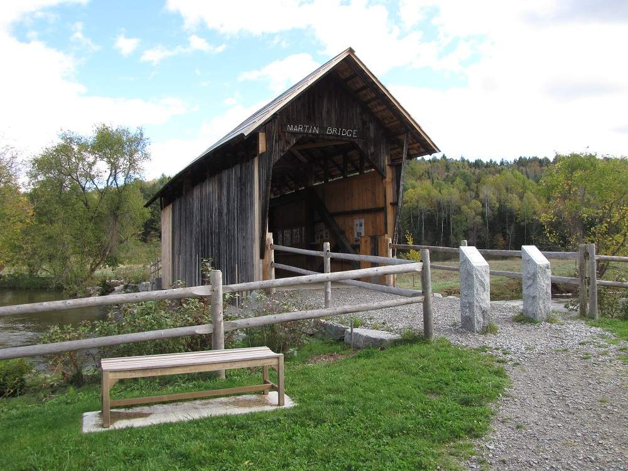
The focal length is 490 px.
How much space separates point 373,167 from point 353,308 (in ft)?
23.9

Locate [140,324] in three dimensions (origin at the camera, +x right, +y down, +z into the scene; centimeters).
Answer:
(-211, 108, 598)

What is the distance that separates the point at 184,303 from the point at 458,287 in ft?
31.2

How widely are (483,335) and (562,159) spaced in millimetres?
15554

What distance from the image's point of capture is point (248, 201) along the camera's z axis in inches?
412

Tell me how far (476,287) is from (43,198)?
27.8 meters

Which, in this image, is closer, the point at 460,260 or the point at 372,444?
the point at 372,444

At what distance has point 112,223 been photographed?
28.9 metres

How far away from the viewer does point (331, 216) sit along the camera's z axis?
14578 millimetres

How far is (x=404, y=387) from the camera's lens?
4.38 metres

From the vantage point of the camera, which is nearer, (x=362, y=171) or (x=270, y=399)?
(x=270, y=399)

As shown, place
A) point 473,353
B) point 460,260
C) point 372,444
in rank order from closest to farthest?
point 372,444
point 473,353
point 460,260

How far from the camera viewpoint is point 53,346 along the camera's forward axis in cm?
446

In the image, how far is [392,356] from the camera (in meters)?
5.42

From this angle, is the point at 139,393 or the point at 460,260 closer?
the point at 139,393

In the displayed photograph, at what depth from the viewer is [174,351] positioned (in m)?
5.78

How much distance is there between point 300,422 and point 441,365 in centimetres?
186

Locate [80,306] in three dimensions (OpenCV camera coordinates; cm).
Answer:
(-221, 67, 466)

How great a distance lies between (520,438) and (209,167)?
34.9ft

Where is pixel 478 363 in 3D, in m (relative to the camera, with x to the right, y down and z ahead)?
(1.70, 1.32, 5.08)

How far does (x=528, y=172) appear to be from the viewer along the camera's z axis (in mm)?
62375

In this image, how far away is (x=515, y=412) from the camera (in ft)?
13.0

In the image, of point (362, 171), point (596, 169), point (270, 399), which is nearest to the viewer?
point (270, 399)
